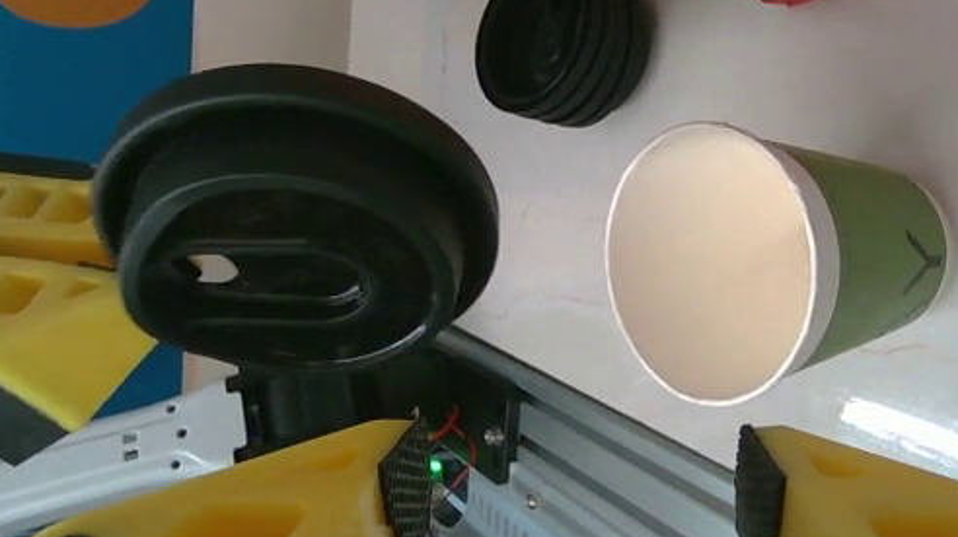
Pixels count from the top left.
**Range to the cup @ (849, 257) (cm)?**
22.2 cm

**Work out how long the cup @ (849, 257) is. Measure in cm.**
11.3 cm

**How wide does the hand have to open to take the cup @ (849, 257) (cm)?**
7.8 cm

